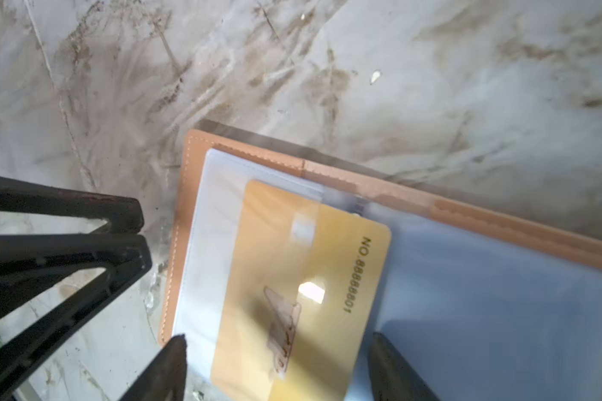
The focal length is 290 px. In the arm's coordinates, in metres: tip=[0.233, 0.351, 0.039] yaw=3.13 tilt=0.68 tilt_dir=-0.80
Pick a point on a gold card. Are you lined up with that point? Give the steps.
Gold card: at (299, 270)
Where the gripper would land if lowered straight down: (293, 337)
Error right in the image ≈ 0.003 m
Error up in the image ≈ 0.023 m
Image right, in the arm's axes = (cos(yaw), sin(yaw)) = (cos(3.13), sin(3.13)) = (-1.000, 0.012)
Image up, in the arm's axes = (-sin(yaw), cos(yaw)) = (-0.012, -1.000)
Move = error right * image right + error up * image up = 0.003 * (-1.000, 0.012) + 0.023 * (-0.012, -1.000) = (-0.003, -0.023) m
Goal = tip + move = (0.233, 0.351) + (-0.003, -0.023) = (0.230, 0.328) m
Length of the move = sqrt((-0.003)^2 + (-0.023)^2) = 0.023 m
Lined up (within 0.02 m)? 0.023 >= 0.02, so no
